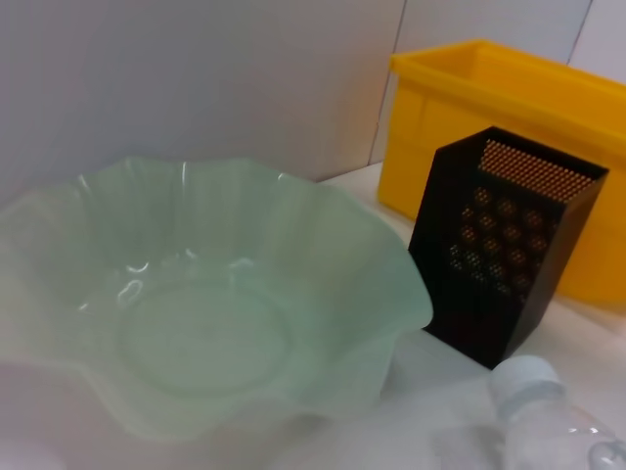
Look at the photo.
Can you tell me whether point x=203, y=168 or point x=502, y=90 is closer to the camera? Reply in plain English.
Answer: Point x=203, y=168 and point x=502, y=90 differ in depth, and the closer of them is point x=203, y=168.
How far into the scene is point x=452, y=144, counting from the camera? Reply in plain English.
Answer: The distance between the lens and point x=452, y=144 is 325 millimetres.
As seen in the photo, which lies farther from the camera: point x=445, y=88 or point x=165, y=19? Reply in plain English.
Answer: Comparing point x=165, y=19 and point x=445, y=88, the more distant object is point x=445, y=88.
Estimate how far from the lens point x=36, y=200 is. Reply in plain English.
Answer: Point x=36, y=200 is at a depth of 304 millimetres.
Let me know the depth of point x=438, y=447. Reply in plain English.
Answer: The camera depth at point x=438, y=447 is 285 millimetres.
